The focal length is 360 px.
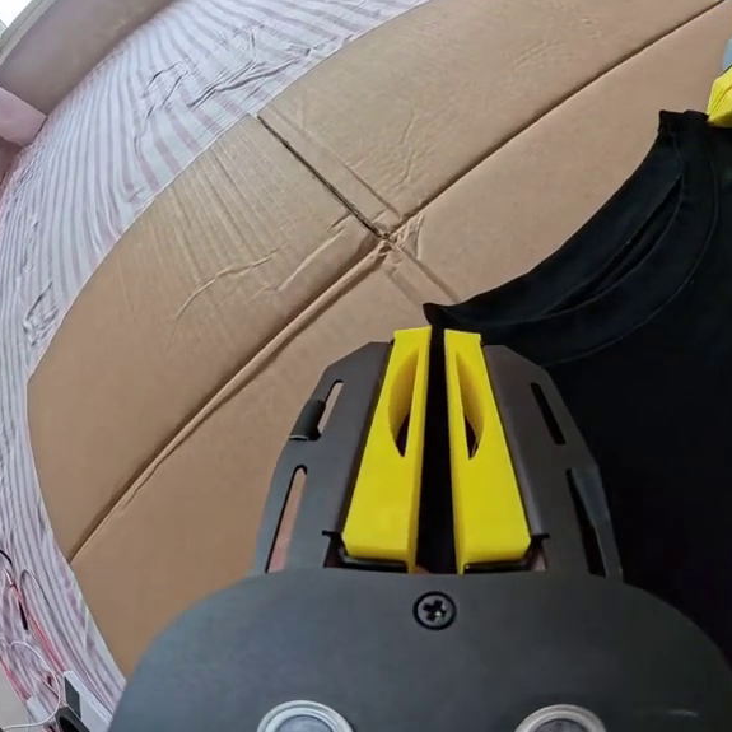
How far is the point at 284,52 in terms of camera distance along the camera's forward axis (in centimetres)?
47.3

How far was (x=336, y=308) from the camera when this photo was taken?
278 mm

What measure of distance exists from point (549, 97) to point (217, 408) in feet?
1.382

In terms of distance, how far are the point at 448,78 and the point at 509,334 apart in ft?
0.961

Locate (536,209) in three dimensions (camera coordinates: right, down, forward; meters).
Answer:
(0.129, -0.120, 0.237)

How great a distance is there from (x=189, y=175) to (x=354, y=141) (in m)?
0.233

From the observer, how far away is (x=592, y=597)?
46mm

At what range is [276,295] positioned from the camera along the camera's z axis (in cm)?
29.9

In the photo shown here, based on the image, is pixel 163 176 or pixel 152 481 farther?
pixel 163 176

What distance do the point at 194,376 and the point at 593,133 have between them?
0.423m

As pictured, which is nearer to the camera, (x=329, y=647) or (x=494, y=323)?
(x=329, y=647)

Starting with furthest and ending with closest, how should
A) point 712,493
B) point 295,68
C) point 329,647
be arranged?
point 295,68, point 712,493, point 329,647

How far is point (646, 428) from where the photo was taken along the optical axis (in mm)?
173

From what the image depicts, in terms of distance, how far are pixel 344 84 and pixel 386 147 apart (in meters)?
0.137

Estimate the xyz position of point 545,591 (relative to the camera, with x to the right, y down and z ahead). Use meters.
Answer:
(0.029, 0.039, 0.049)

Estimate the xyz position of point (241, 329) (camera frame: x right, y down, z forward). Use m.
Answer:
(-0.109, -0.031, 0.305)

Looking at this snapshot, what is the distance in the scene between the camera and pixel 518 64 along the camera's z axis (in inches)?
10.69

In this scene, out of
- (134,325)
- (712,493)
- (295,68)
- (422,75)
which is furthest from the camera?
(295,68)

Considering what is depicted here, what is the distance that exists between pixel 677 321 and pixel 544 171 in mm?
160

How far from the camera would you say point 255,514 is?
10.54 inches

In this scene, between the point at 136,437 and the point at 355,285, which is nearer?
the point at 355,285

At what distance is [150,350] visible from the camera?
1.130 ft

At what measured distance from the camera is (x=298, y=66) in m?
0.445
